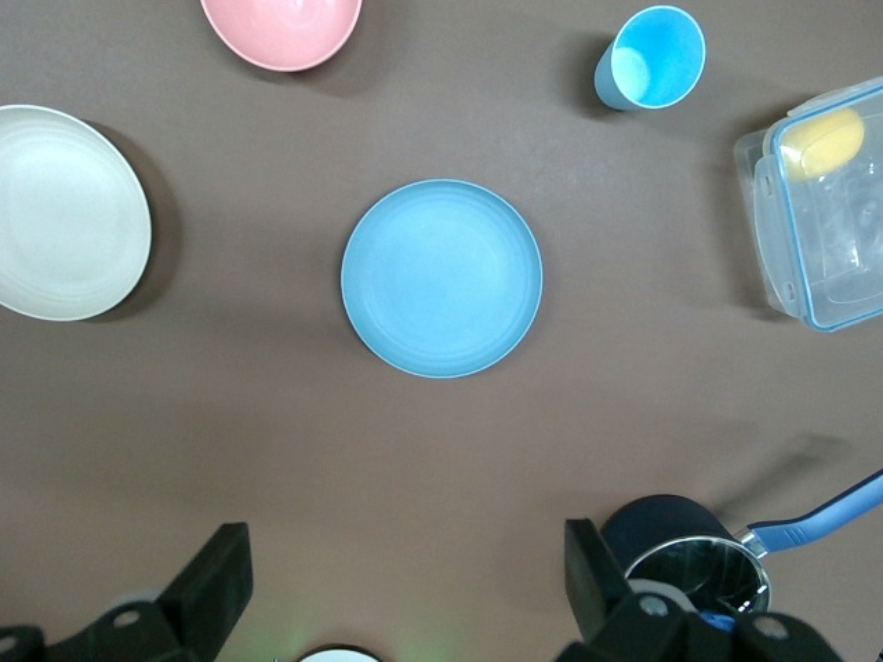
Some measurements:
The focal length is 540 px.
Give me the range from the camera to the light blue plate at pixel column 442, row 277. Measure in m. Around 0.55 meters
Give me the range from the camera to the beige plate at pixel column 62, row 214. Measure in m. Around 0.51 meters
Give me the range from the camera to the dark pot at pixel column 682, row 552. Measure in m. Around 0.59 meters
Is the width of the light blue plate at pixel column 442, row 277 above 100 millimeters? Yep
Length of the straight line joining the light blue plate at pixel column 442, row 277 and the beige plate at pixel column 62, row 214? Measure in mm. Around 370 millimeters
